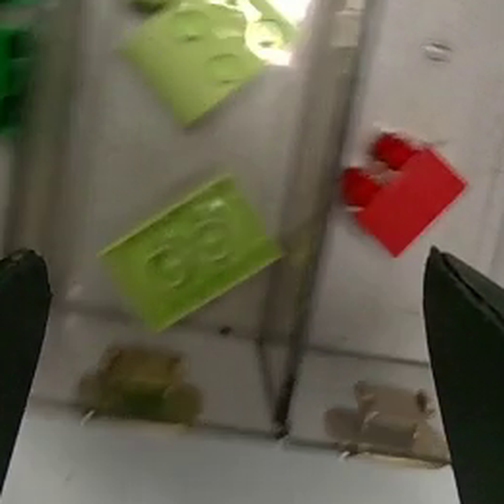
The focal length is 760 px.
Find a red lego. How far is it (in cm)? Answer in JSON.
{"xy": [401, 201], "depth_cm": 22.6}
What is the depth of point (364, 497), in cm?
28.2
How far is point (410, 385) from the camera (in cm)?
25.1
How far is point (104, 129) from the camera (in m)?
0.247
